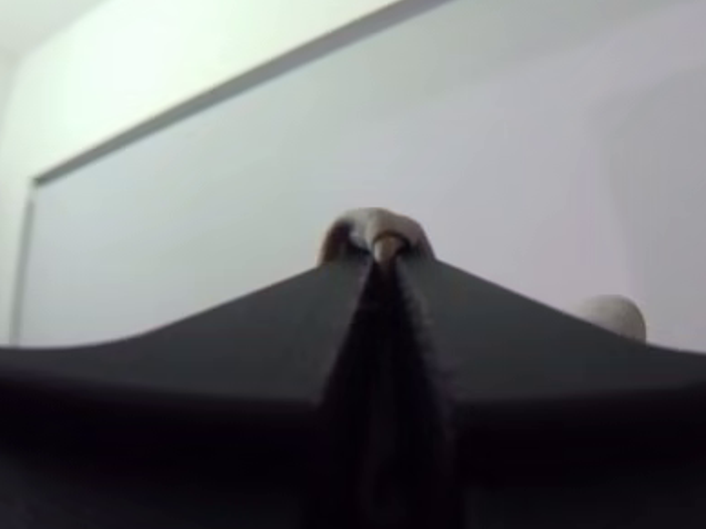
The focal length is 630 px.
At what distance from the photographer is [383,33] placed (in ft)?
2.62

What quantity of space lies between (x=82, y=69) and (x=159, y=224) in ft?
1.65

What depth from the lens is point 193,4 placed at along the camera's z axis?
104.0 cm

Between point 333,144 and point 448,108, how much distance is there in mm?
161

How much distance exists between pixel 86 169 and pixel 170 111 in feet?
0.78

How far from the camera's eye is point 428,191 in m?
0.71

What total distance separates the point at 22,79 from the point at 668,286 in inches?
57.47

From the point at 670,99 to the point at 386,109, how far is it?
34.9 cm

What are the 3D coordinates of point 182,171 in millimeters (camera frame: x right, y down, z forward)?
(-265, -136, 942)

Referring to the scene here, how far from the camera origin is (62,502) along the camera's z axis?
3.9 cm

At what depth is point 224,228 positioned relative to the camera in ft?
2.84

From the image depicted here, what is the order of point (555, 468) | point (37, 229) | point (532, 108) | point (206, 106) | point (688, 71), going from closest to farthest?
point (555, 468), point (688, 71), point (532, 108), point (206, 106), point (37, 229)

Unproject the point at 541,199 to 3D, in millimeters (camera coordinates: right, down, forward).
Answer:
(197, -64, 634)

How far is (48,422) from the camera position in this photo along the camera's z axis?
1.66 inches

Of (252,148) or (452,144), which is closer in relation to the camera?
(452,144)

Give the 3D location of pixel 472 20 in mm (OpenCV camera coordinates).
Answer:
(150, -302, 729)

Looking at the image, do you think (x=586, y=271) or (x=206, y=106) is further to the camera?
(x=206, y=106)

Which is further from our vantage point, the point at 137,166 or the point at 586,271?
the point at 137,166

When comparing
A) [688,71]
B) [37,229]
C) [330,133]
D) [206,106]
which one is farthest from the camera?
[37,229]

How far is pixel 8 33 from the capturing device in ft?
4.23

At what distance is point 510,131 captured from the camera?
671 millimetres

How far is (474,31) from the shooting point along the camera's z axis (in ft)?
2.37

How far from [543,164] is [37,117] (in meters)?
1.11
